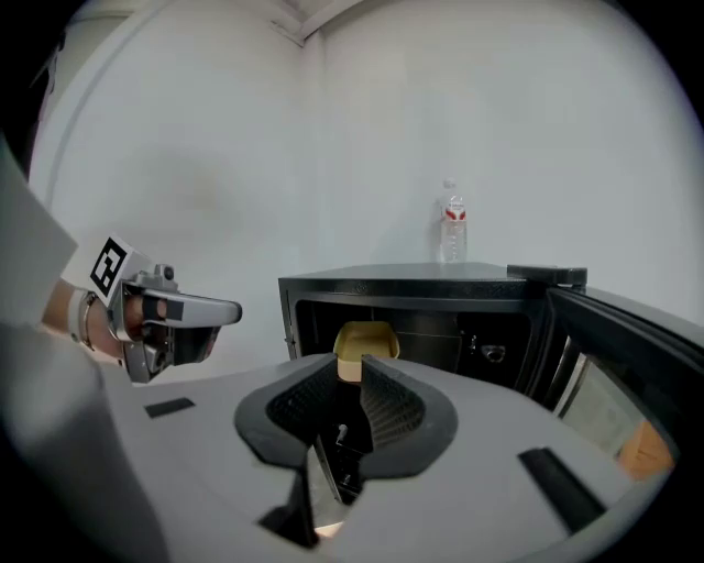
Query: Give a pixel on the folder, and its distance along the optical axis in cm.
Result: The camera can't see the folder from here.
Query: Locate the mini fridge and estimate the distance from the camera (cm).
Result: <428, 280>, 16.9 cm
